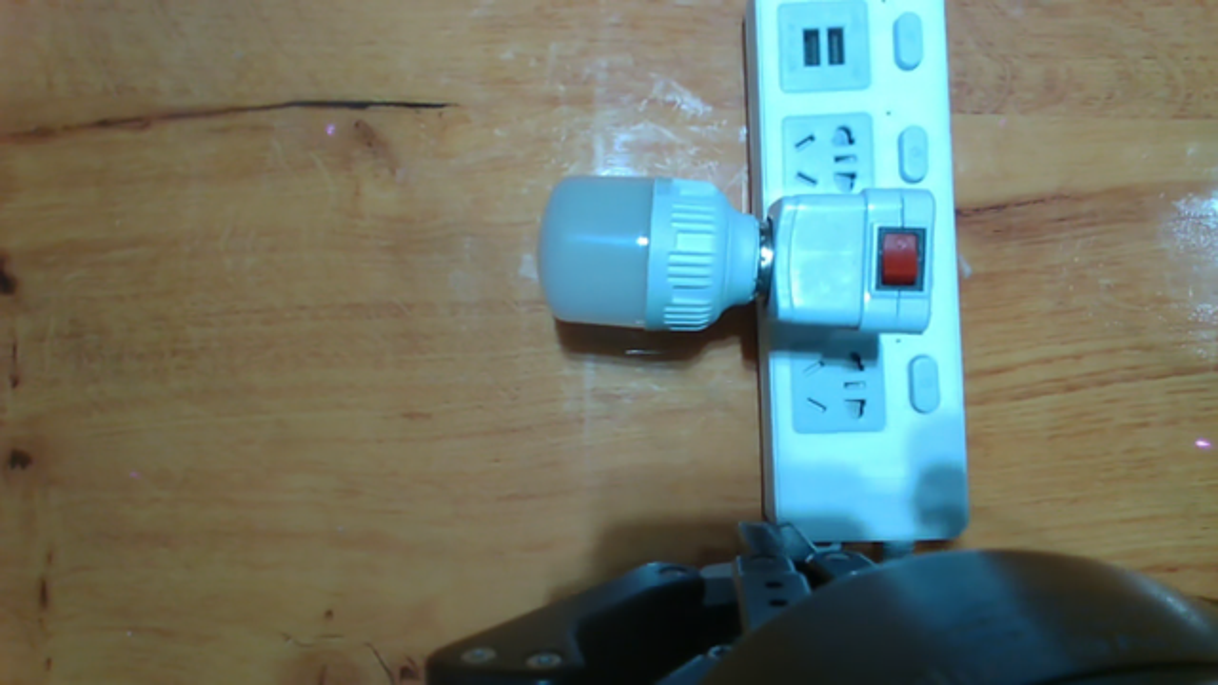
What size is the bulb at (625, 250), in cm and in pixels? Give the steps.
True size ≈ 6.8 cm
Opposite edges: (541, 245), (758, 260)
Apparent size = √((758 - 541)² + (260 - 245)²) = 218 px
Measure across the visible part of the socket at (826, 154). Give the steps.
True size ≈ 3.2 cm
Opposite edges: (784, 156), (871, 152)
Apparent size = √((871 - 784)² + (156 - 152)²) = 87 px
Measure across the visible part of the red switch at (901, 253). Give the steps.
True size ≈ 1.5 cm
Opposite edges: (901, 233), (901, 286)
Apparent size = 286 - 233 = 53 px
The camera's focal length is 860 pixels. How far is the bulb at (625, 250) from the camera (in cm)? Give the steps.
Depth = focal length × true size / apparent size = 860 × 6.8 / 218 = 26.8 cm
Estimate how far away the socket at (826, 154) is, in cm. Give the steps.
Depth = focal length × true size / apparent size = 860 × 3.2 / 87 = 31.6 cm
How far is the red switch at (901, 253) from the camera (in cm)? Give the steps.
Depth = focal length × true size / apparent size = 860 × 1.5 / 53 = 24.3 cm
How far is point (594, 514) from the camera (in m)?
0.347
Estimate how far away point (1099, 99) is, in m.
0.347
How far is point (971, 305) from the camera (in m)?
0.346
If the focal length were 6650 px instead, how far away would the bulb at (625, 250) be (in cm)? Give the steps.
Depth = focal length × true size / apparent size = 6650 × 6.8 / 218 = 207.4 cm
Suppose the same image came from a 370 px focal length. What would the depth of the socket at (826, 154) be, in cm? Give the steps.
Depth = focal length × true size / apparent size = 370 × 3.2 / 87 = 13.6 cm
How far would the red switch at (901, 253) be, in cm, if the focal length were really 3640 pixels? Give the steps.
Depth = focal length × true size / apparent size = 3640 × 1.5 / 53 = 103.0 cm
